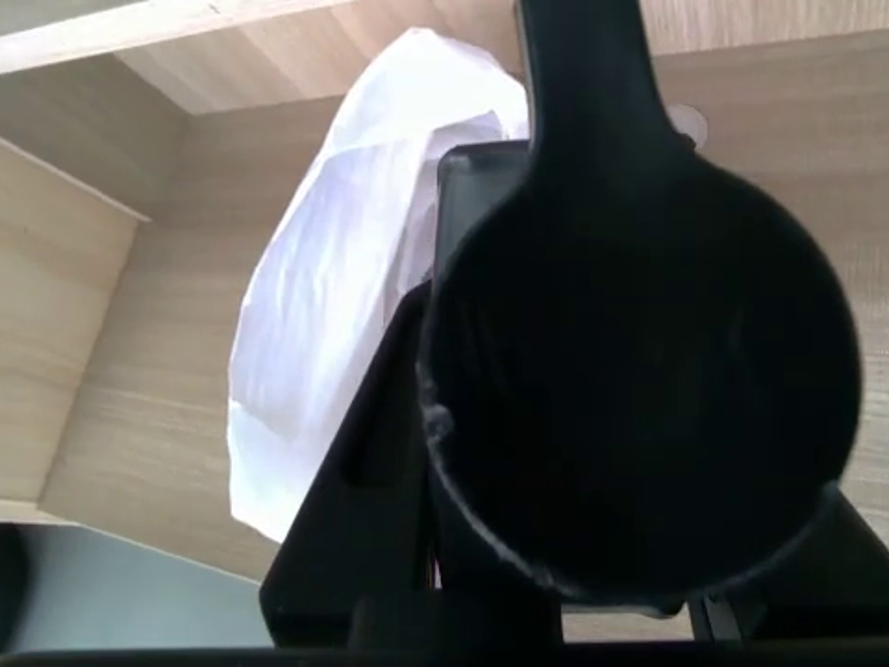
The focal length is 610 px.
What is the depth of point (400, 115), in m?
0.445
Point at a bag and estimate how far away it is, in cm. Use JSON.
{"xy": [436, 99], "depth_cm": 44.6}
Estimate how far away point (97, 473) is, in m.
0.590
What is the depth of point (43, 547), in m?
1.549
